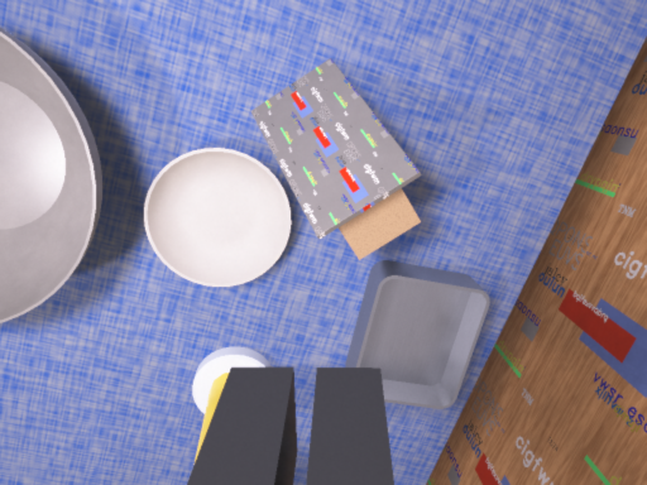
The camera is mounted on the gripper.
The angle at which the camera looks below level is 70°.
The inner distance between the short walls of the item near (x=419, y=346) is 14cm.
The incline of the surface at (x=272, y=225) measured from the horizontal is 38°.
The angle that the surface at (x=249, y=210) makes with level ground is 0°.
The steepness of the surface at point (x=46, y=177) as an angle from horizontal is 0°.
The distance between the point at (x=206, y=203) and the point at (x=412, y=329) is 26cm.
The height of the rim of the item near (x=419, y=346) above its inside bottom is 4cm.
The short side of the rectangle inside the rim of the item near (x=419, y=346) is 11cm.
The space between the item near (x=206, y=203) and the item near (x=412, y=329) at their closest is 10cm.
